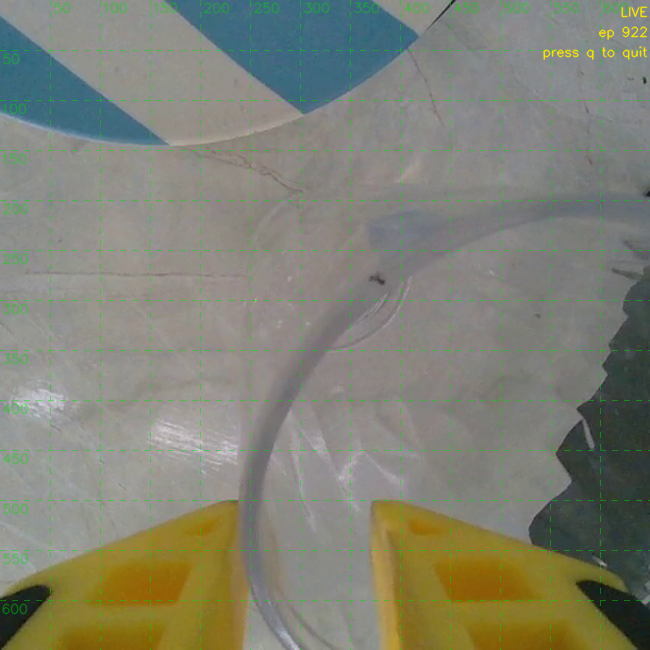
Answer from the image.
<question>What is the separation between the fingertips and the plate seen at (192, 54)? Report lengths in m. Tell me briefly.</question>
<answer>Roughly 0.121 metres.</answer>
